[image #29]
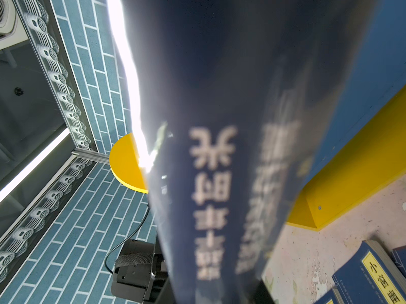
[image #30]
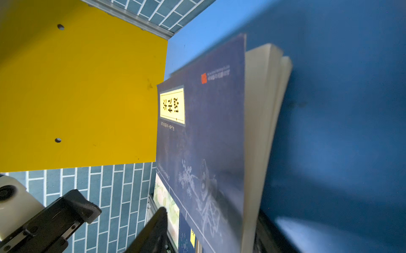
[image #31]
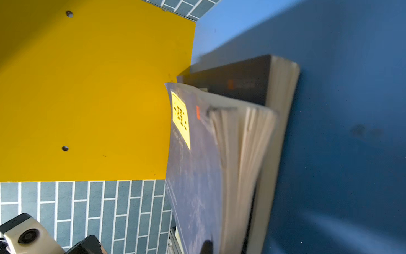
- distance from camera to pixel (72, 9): 20.8 centimetres
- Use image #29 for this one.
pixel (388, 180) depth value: 28.5 centimetres
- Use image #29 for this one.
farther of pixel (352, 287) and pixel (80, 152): pixel (80, 152)
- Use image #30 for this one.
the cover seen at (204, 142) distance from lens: 9.8 centimetres
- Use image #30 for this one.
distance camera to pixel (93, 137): 20.9 centimetres
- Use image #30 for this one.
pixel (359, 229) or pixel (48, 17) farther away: pixel (48, 17)
